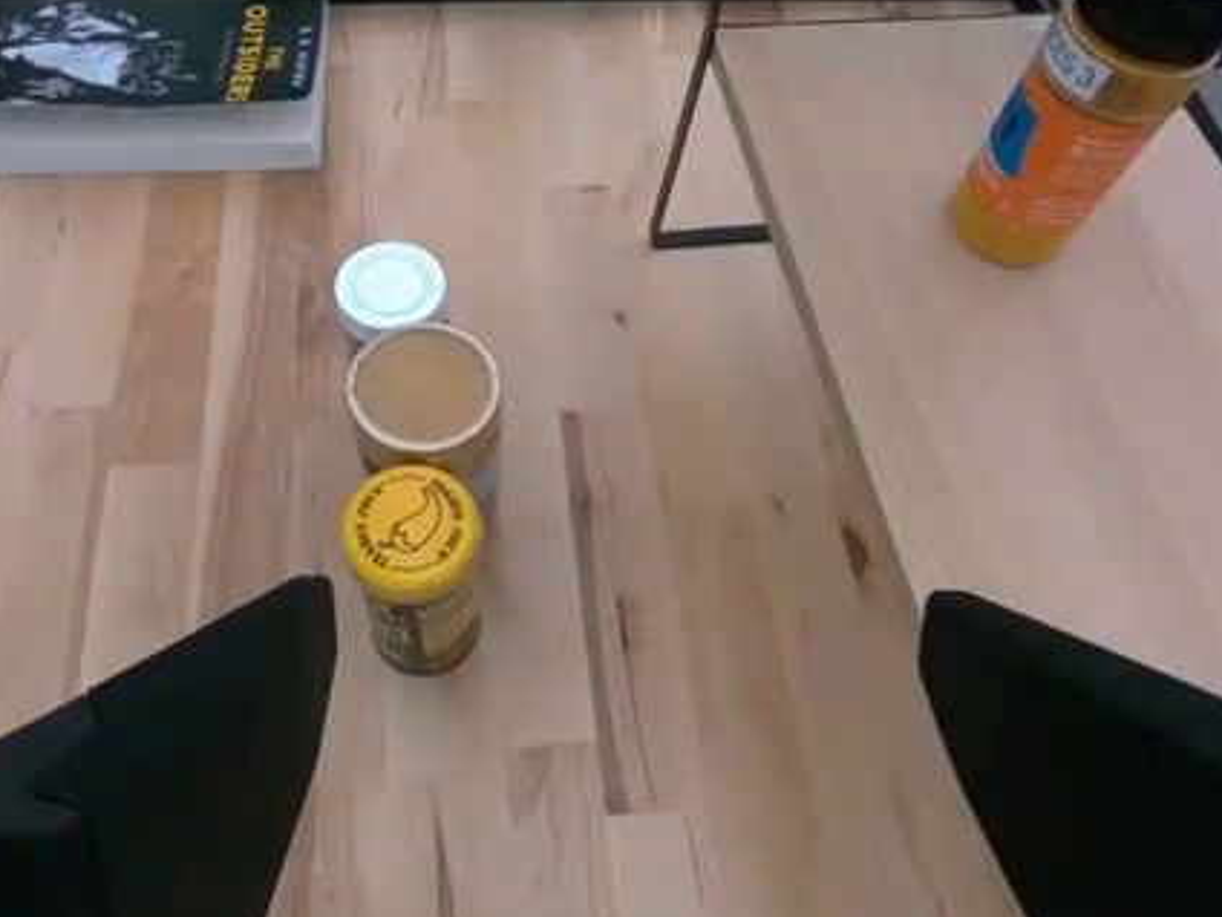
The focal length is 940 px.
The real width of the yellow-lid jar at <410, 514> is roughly 0.042 meters.
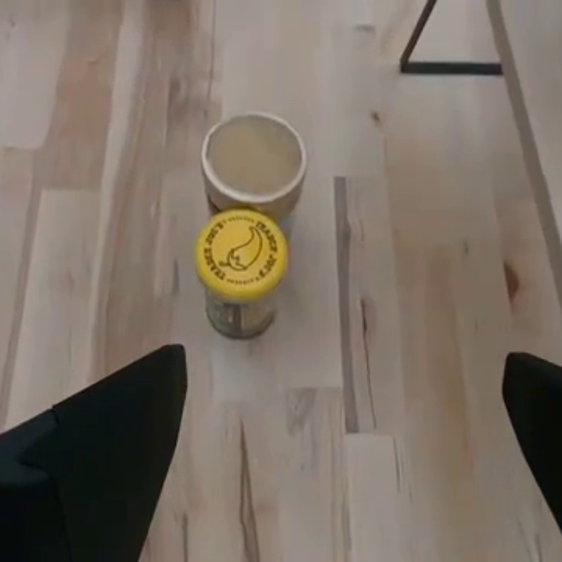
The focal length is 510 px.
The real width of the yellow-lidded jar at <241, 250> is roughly 0.043 meters.
